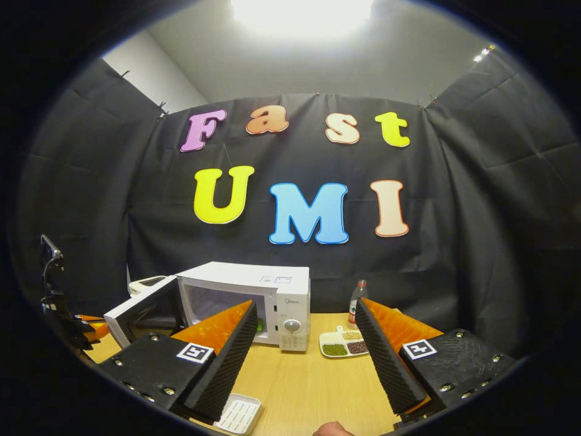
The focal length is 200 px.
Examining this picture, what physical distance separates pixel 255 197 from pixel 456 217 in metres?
0.99

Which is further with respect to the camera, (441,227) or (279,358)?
(441,227)

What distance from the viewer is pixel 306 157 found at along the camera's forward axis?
889 mm

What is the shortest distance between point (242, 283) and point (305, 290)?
6.80 inches

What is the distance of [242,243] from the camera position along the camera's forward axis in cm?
85.6

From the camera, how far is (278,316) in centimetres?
44.2

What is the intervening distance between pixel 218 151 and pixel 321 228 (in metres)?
0.70

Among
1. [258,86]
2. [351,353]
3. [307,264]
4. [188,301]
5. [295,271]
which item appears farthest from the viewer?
[258,86]

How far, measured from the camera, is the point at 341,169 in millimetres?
863

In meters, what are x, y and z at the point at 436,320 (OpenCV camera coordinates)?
(0.720, 0.584, 0.624)

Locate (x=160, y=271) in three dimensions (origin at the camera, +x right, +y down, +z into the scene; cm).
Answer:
(-74.8, 33.8, 88.3)

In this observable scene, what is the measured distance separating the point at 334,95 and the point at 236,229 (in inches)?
41.43

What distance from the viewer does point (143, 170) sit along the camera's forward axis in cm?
97.9

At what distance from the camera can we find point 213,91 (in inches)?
76.26

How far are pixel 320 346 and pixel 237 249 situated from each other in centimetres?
58.7

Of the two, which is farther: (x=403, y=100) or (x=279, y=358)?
(x=403, y=100)

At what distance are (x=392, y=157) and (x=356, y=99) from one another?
50.2 centimetres

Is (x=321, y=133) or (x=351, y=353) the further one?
(x=321, y=133)

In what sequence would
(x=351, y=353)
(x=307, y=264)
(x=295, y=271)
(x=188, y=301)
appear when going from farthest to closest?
1. (x=307, y=264)
2. (x=295, y=271)
3. (x=188, y=301)
4. (x=351, y=353)

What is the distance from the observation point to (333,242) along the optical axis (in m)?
0.82

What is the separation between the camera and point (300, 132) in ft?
3.00

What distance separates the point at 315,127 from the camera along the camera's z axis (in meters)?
0.91

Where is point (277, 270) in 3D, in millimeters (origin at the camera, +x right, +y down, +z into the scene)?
(-48, 215, 667)
